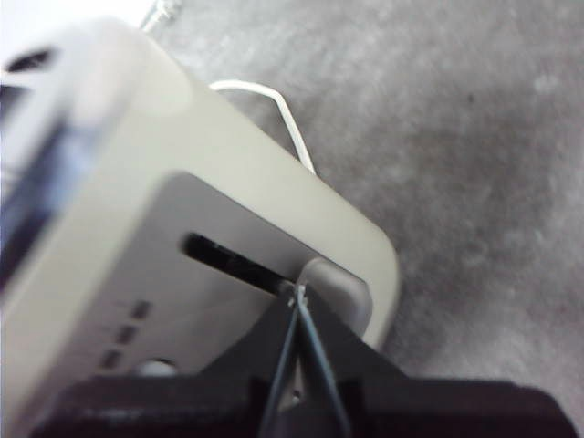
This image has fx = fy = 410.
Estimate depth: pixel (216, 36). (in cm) 56.4 centimetres from the camera.
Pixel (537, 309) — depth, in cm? Somewhere near 18.1 centimetres.
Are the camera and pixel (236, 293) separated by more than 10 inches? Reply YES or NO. NO
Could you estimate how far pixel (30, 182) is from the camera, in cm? 9.7 centimetres or so.
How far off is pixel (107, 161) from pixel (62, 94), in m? Somewhere around 0.027 metres.
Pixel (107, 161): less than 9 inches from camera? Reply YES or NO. YES
